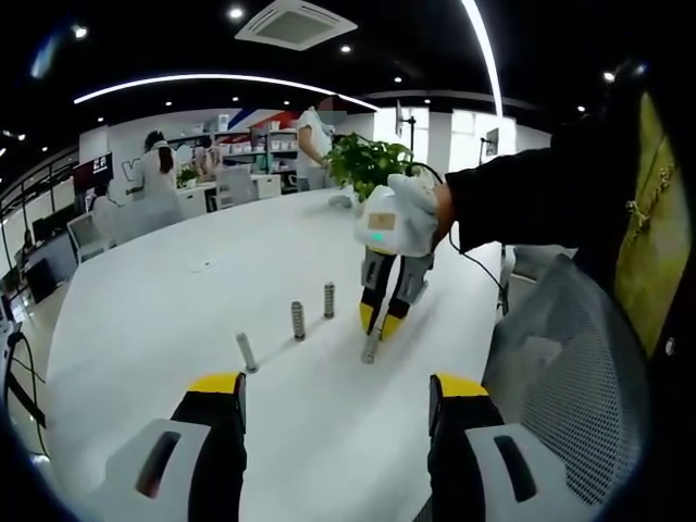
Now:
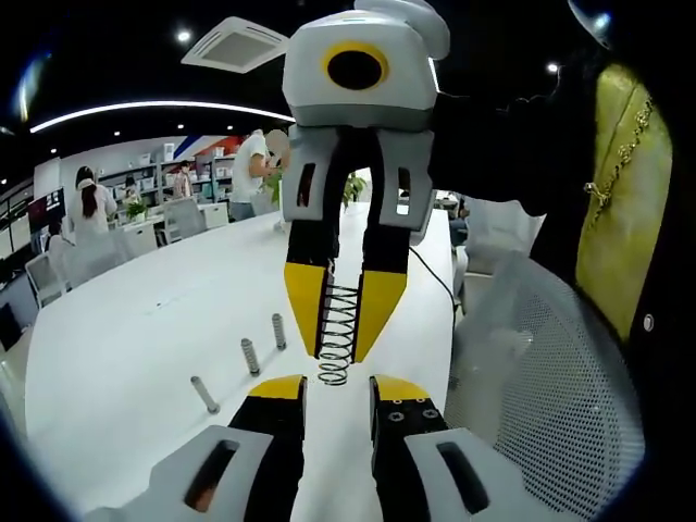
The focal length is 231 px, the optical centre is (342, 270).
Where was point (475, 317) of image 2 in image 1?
[516, 316]
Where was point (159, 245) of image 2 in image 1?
[209, 210]
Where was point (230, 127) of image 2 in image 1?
[286, 102]
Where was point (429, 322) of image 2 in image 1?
[471, 313]
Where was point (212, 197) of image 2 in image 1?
[266, 168]
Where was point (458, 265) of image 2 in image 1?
[505, 265]
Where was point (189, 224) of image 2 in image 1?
[241, 192]
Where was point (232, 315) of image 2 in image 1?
[282, 281]
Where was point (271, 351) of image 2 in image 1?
[317, 319]
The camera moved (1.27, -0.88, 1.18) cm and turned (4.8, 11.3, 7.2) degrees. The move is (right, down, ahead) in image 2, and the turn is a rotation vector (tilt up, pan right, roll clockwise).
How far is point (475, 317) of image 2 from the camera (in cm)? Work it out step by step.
In image 1: (516, 316)
Lens distortion: too large to triangulate
Depth ≈ 32.1 cm
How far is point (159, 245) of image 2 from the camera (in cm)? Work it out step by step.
In image 1: (209, 210)
Lens distortion: too large to triangulate
Depth ≈ 227.5 cm
